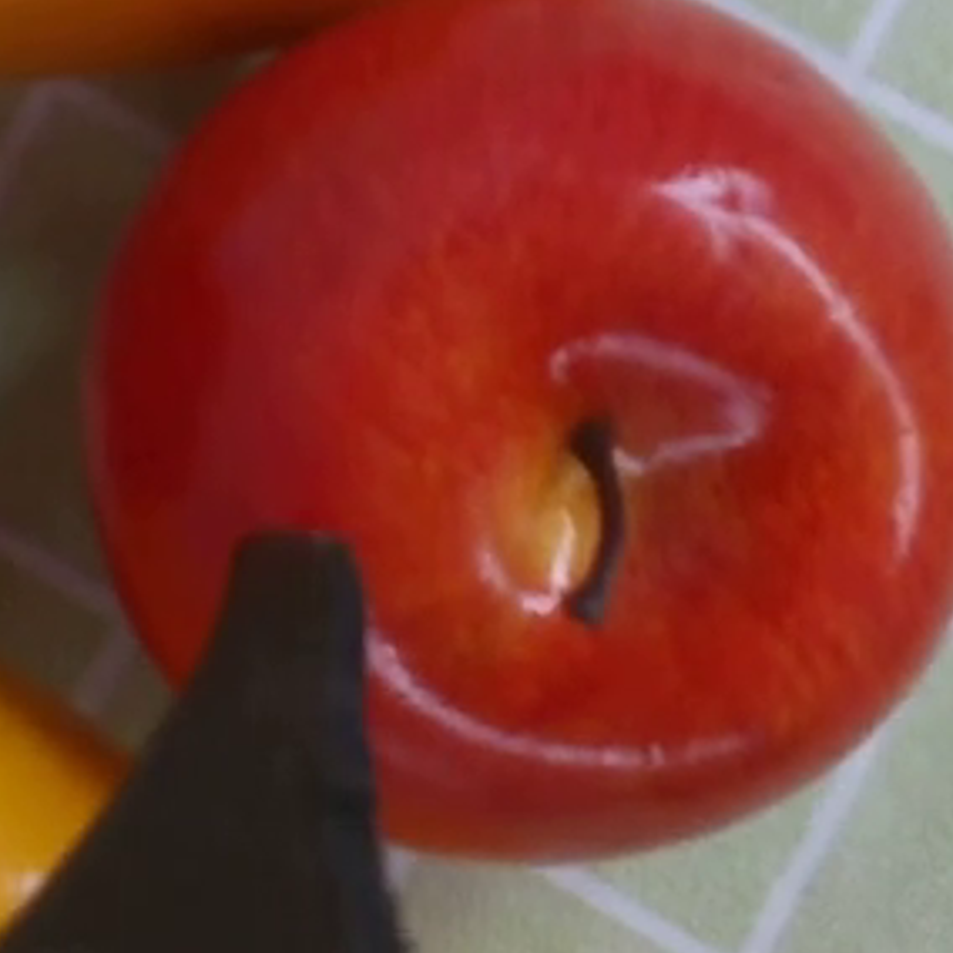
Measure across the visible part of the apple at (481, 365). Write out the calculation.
Physical span ~ 7.7 cm
Opposite edges: (182, 151), (916, 677)
Apparent span = sqrt((916 - 182)**2 + (677 - 151)**2) = 903 px
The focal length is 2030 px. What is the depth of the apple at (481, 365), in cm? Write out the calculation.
Depth = focal length * physical span / apparent span = 2030 * 7.7 / 903 = 17.3 cm
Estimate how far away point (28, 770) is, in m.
0.180
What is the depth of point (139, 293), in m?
0.179
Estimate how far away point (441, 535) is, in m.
0.163
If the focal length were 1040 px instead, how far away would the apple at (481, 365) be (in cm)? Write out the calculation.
Depth = focal length * physical span / apparent span = 1040 * 7.7 / 903 = 8.9 cm
